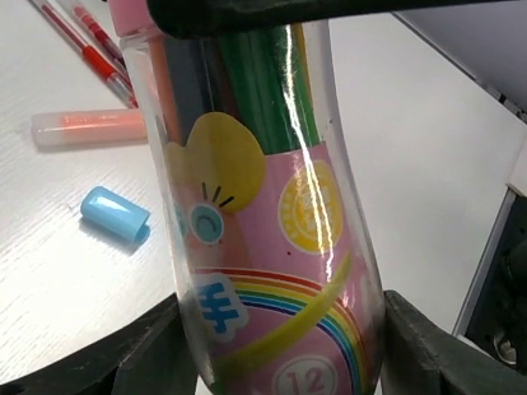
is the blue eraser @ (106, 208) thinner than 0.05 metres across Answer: yes
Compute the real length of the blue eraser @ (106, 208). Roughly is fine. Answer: 0.05 metres
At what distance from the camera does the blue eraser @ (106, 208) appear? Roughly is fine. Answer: 0.32 metres
